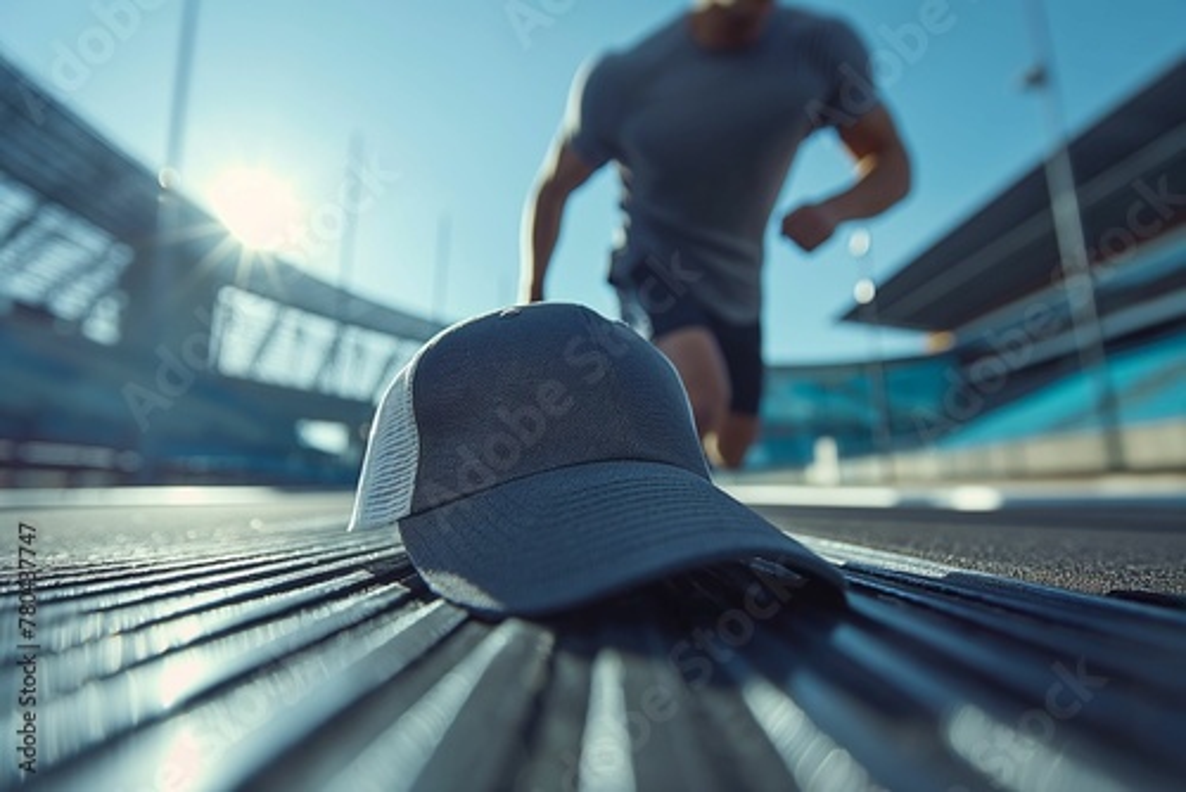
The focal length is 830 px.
Is the baseball cap's width under 30 centimetres?
Yes
I want the one farther from the camera, the cap brim or the white mesh cap panel.
The white mesh cap panel is the farther one.
What is the maximum extent of the cap brim?
around 18.6 centimetres
What depth would a depth sensor at the camera report for the baseball cap?
43.5 centimetres or so.
